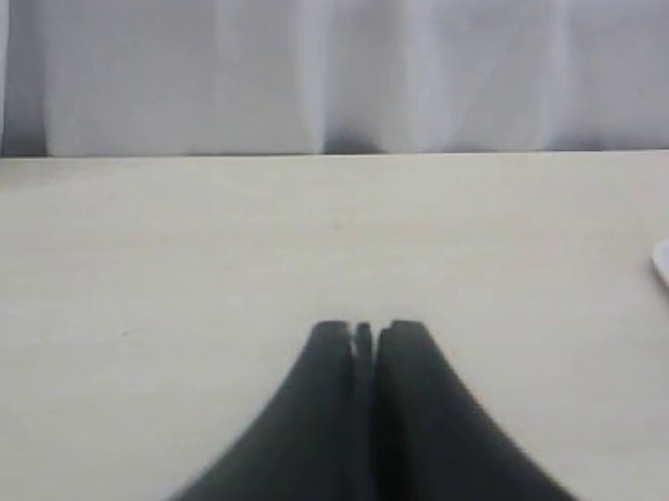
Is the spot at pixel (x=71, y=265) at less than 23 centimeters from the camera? no
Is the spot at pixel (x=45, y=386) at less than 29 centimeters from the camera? no
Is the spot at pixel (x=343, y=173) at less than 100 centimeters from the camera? yes
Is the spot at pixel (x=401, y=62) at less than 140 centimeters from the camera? yes
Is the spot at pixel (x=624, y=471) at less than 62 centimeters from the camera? yes
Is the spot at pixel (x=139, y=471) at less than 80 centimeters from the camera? yes
